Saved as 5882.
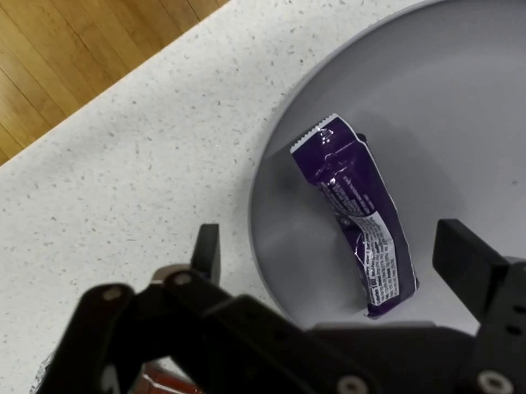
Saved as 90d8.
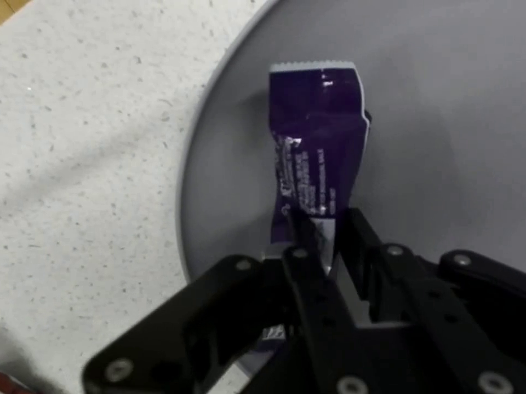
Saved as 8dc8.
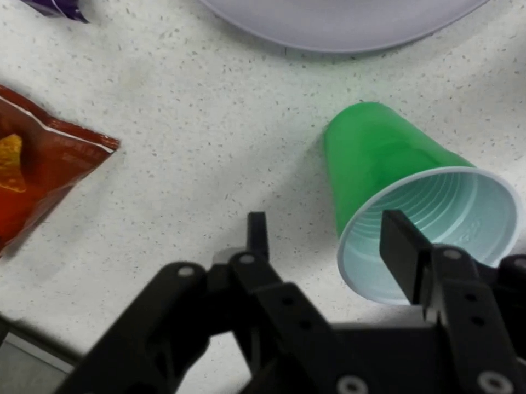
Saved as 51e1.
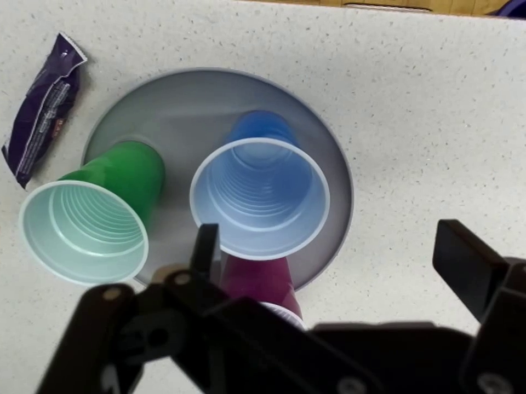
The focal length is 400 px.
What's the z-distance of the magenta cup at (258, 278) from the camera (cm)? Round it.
approximately 34 cm

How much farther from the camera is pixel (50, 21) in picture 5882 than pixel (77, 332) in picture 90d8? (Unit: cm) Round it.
77 cm

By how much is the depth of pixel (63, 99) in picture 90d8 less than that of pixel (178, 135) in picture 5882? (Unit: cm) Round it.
7 cm

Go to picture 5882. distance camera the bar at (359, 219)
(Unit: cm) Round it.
approximately 24 cm

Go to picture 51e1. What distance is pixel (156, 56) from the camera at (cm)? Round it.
approximately 34 cm

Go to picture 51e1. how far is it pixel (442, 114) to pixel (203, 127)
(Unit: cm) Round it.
approximately 21 cm

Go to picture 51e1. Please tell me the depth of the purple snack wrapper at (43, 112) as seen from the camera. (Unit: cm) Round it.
approximately 34 cm

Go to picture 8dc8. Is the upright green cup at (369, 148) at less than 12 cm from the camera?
no

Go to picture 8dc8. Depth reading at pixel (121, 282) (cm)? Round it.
approximately 37 cm

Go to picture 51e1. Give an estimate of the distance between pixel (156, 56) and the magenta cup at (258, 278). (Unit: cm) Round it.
approximately 21 cm

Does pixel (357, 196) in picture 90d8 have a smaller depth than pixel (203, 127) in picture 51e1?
yes

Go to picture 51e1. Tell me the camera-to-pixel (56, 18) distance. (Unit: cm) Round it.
approximately 33 cm

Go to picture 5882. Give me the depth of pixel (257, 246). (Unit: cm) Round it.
approximately 27 cm

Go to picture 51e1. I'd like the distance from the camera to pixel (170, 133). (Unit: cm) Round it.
approximately 37 cm

